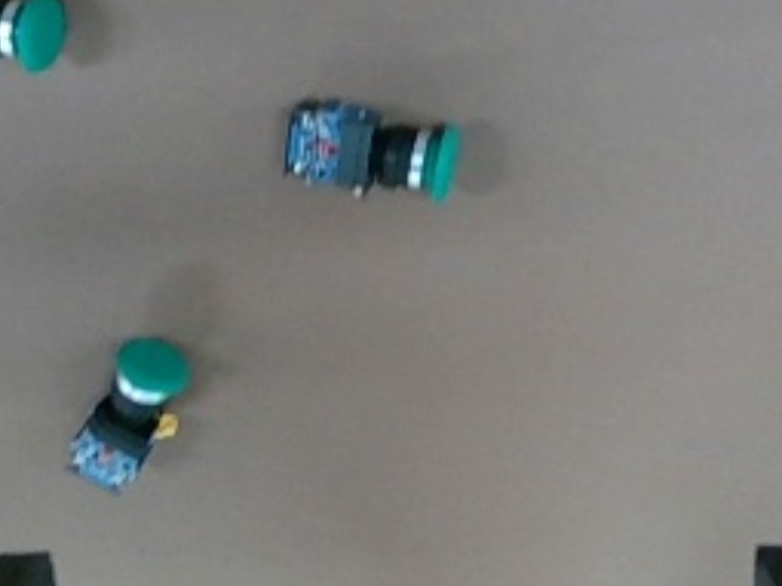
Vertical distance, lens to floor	553 millimetres
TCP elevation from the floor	414 millimetres
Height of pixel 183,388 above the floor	21 millimetres
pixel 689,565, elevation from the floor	0 millimetres
